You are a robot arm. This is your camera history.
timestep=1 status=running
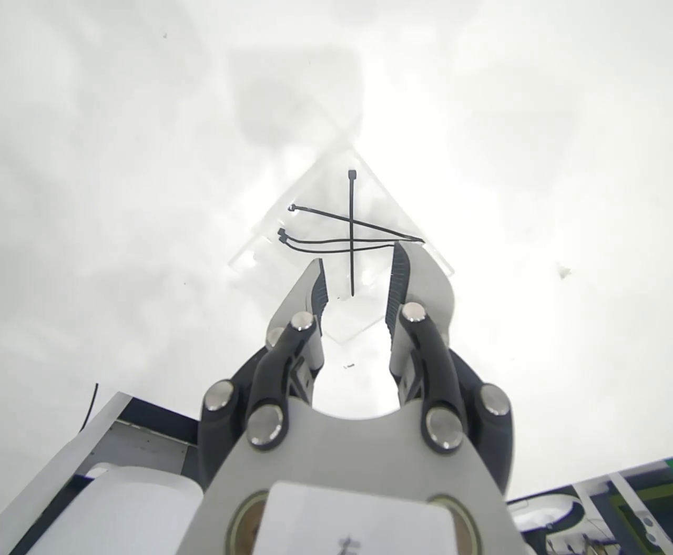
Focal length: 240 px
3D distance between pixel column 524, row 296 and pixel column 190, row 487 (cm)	46.0
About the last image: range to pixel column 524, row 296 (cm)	19.5
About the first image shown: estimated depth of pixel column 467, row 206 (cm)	15.6
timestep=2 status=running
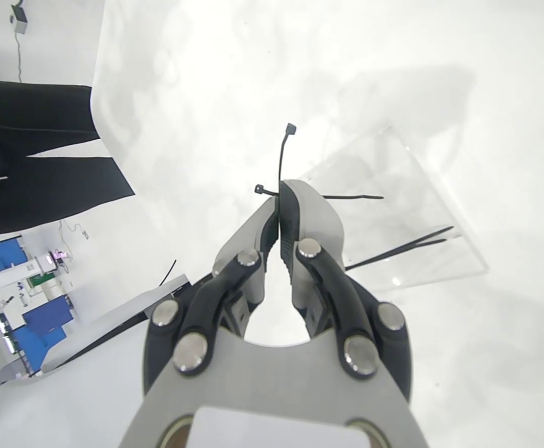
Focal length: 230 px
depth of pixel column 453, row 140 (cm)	12.3
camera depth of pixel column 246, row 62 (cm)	17.6
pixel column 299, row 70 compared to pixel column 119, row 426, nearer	pixel column 299, row 70
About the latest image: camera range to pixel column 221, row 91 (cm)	20.3
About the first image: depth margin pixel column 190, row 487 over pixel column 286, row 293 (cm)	11.7
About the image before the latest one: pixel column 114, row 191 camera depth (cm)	14.7
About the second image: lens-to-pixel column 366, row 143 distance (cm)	15.0
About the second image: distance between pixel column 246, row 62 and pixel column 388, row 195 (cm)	16.1
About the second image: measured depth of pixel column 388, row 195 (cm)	15.6
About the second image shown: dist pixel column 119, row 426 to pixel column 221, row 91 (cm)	43.4
